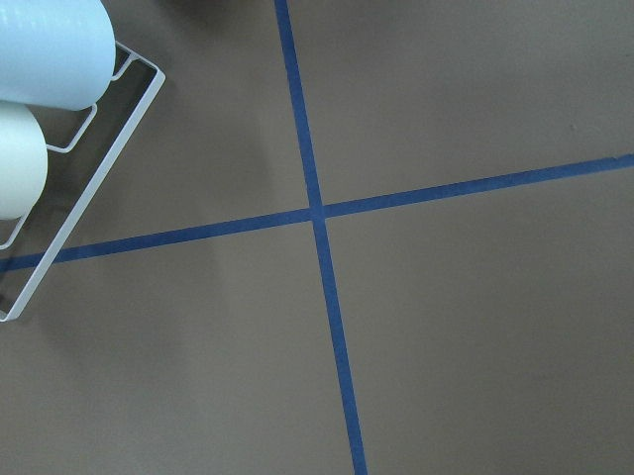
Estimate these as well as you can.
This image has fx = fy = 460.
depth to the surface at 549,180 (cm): 35.5
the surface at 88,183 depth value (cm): 35.0
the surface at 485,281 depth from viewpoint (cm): 35.4
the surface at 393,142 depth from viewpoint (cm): 35.7
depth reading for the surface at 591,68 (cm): 35.7
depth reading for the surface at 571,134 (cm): 35.6
